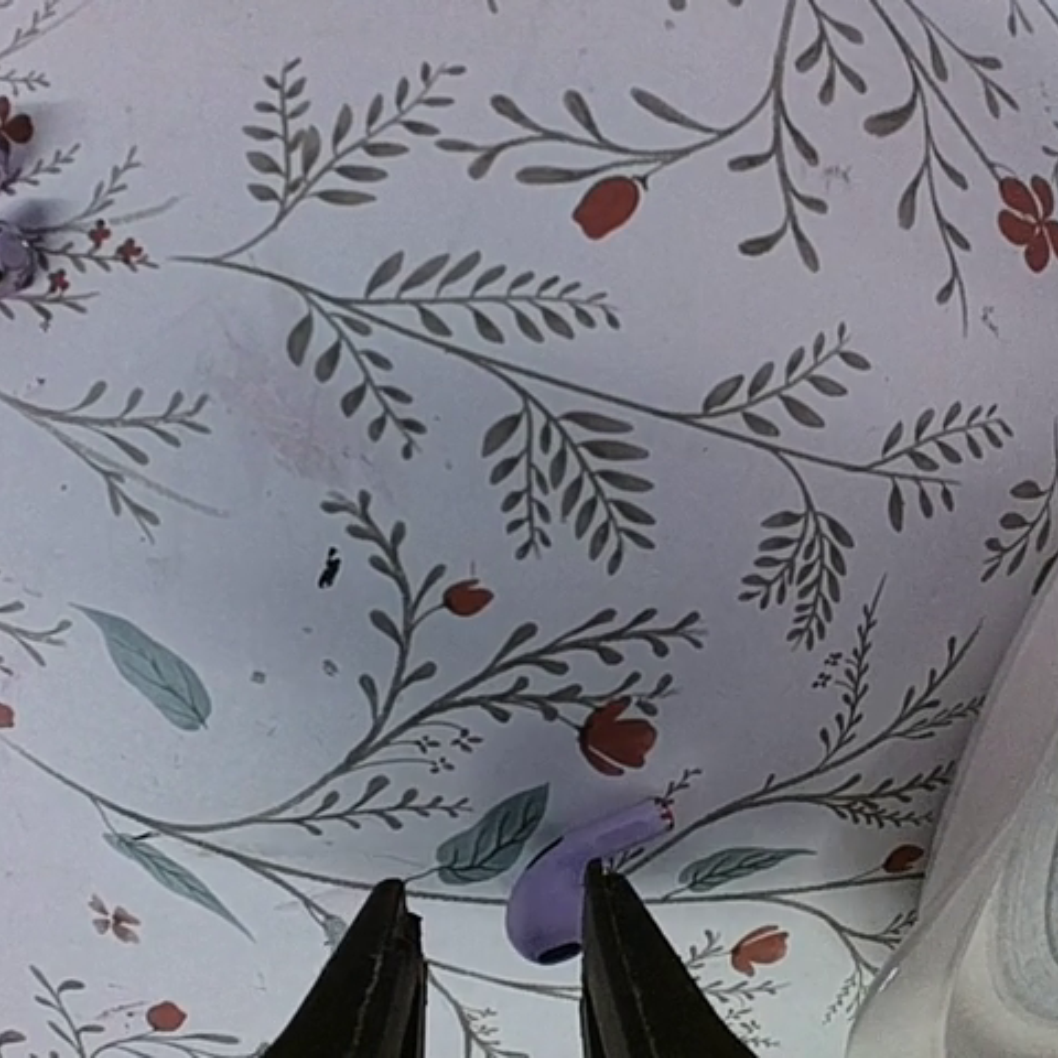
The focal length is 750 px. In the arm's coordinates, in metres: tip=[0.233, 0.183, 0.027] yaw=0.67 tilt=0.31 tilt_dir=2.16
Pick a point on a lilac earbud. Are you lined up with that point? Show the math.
Lilac earbud: pixel (547, 893)
Spot straight below the gripper: (496, 833)
Offset right in the image ≈ 0.008 m
Offset up in the image ≈ -0.006 m
Image right, in the arm's axes = (cos(yaw), sin(yaw)) = (cos(0.67), sin(0.67)) = (0.784, 0.621)
Image up, in the arm's axes = (-sin(yaw), cos(yaw)) = (-0.621, 0.784)
Move = offset right * image right + offset up * image up = 0.008 * (0.784, 0.621) + (-0.006) * (-0.621, 0.784) = (0.010, 0.000) m
New position = tip + move = (0.233, 0.183) + (0.010, 0.000) = (0.243, 0.183) m
Length of the move = sqrt(0.010^2 + 0.000^2) = 0.010 m
Lined up (within 0.02 m)? 0.010 < 0.02, so yes
